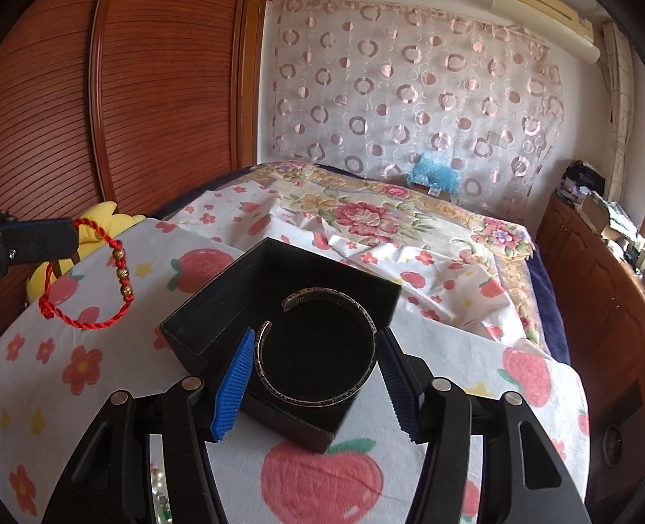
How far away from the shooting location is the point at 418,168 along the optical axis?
5.811 ft

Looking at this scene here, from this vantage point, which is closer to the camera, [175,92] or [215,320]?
[215,320]

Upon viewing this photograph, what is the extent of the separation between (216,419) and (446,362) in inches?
8.07

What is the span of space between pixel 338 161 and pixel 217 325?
78.95 inches

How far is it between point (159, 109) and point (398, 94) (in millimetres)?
1553

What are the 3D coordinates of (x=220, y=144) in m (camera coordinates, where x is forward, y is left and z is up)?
(1.085, 0.483, 0.568)

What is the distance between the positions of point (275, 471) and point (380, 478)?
0.070 m

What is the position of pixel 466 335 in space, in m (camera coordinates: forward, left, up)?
(0.228, -0.148, -0.074)

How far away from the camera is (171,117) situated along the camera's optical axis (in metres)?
0.759

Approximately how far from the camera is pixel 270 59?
1645 millimetres

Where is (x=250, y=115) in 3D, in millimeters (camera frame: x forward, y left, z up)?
(1900, 604, 1258)

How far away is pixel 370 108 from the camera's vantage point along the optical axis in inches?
65.24

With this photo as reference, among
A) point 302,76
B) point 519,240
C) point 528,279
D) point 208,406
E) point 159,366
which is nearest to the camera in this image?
point 208,406

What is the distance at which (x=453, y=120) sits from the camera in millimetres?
1488

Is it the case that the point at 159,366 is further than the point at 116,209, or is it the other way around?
the point at 116,209

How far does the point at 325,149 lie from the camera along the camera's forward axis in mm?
1978

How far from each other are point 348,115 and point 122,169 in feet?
5.312

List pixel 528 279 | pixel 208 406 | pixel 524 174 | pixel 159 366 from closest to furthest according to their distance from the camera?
1. pixel 208 406
2. pixel 159 366
3. pixel 528 279
4. pixel 524 174

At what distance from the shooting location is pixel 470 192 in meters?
1.676

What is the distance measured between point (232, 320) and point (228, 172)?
3.897ft

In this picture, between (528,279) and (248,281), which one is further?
(528,279)

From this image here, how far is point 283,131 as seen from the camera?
2002mm

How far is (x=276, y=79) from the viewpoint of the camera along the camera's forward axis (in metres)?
1.744
